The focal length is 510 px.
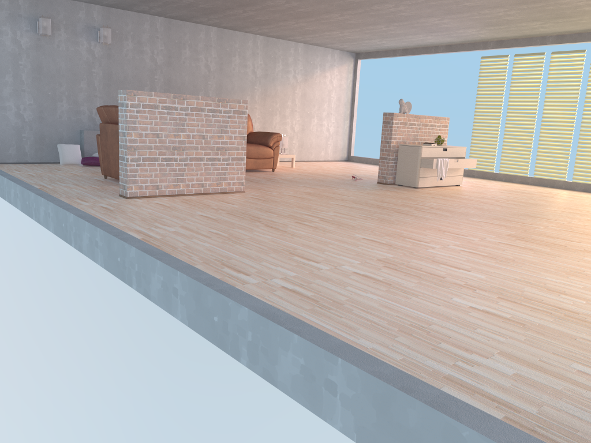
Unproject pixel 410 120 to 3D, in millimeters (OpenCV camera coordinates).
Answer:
(1733, -1516, 7702)

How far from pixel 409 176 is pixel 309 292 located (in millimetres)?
5208

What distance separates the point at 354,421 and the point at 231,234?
7.85ft

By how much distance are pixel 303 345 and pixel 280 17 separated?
7.45 metres

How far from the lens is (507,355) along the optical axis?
6.50 ft

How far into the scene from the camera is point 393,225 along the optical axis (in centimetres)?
450

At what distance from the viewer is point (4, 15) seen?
7.24 metres

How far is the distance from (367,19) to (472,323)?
6694mm

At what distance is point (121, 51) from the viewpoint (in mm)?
8369

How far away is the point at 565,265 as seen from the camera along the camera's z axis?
3436 mm

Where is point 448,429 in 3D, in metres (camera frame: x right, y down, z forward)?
(0.38, 0.52, 1.28)

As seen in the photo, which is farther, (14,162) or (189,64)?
(189,64)

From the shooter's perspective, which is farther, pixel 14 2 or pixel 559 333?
pixel 14 2

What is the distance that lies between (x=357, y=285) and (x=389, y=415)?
1.33 metres

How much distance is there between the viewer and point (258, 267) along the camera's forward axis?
2.97 meters

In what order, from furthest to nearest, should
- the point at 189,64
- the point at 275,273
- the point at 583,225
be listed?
the point at 189,64 > the point at 583,225 > the point at 275,273

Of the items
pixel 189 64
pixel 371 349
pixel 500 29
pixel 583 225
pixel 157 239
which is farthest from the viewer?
pixel 189 64

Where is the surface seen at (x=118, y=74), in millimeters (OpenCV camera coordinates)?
(-2912, -2419, 8397)

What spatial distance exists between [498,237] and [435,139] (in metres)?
3.94

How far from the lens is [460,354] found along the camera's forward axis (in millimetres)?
1965

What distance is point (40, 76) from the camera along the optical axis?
7670 mm

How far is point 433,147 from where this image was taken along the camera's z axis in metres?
7.44

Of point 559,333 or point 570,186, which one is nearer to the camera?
point 559,333
